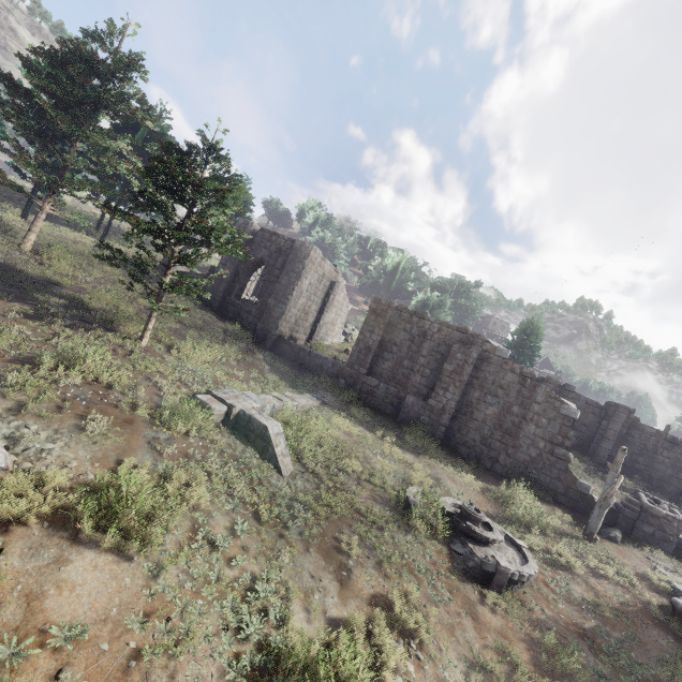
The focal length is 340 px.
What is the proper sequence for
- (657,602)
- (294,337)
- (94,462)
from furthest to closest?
(294,337), (657,602), (94,462)

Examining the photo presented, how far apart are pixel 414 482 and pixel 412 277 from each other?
5460 centimetres

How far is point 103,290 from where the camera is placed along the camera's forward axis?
47.0ft

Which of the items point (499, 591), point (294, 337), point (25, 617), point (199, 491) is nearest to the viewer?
point (25, 617)

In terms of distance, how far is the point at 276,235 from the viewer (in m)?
22.0

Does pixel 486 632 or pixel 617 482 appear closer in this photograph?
pixel 486 632

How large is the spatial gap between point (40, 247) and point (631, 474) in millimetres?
36737

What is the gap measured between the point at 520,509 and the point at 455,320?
48.6 m

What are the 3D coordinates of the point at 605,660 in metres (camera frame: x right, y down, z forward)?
(5.99, 7.23, 7.73)

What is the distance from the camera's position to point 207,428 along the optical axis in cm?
900

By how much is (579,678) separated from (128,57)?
25349mm

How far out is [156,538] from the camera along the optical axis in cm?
560

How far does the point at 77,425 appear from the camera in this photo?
23.2 feet

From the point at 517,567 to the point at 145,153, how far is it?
3425 cm

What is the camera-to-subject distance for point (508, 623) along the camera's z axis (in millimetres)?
7849

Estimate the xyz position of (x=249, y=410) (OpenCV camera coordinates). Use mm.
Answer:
(-2831, 2146, 10611)

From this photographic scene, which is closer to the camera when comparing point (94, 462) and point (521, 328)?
point (94, 462)

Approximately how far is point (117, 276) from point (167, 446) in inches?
595

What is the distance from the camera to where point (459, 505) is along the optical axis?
37.5 feet

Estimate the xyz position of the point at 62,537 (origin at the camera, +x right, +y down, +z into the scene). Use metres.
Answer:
(-4.09, 2.90, 5.05)

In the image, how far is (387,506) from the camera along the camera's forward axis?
10.4 m

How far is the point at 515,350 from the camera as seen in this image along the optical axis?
1564 inches

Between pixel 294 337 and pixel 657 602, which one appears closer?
pixel 657 602
